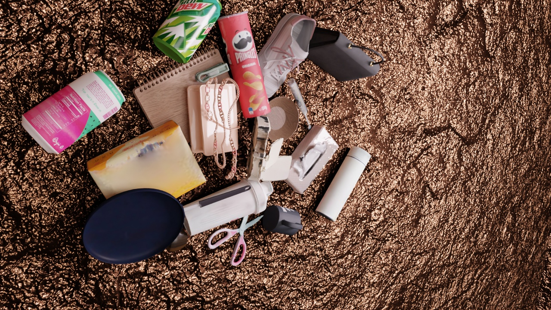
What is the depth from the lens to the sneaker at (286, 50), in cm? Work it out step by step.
Edge pixels: (314, 19), (266, 93)
Physical span across the view ≈ 21.5 cm
Span in pixels = sqrt((314 - 266)^2 + (93 - 19)^2) = 88 px
Focal length ≈ 390 px
Depth = focal length * physical span / span in pixels = 390 * 21.5 / 88 = 95.3 cm
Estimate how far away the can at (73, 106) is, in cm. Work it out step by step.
Edge pixels: (34, 138), (113, 82)
Physical span across the view ≈ 18.1 cm
Span in pixels = sqrt((113 - 34)^2 + (138 - 82)^2) = 97 px
Depth = focal length * physical span / span in pixels = 390 * 18.1 / 97 = 72.8 cm
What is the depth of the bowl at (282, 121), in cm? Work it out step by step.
Edge pixels: (284, 96), (284, 140)
Physical span across the view ≈ 11.3 cm
Span in pixels = 140 - 96 = 44 px
Depth = focal length * physical span / span in pixels = 390 * 11.3 / 44 = 100.2 cm
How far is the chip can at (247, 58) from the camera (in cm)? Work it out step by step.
Edge pixels: (232, 14), (257, 116)
Physical span across the view ≈ 24.2 cm
Span in pixels = sqrt((257 - 232)^2 + (116 - 14)^2) = 105 px
Depth = focal length * physical span / span in pixels = 390 * 24.2 / 105 = 89.9 cm
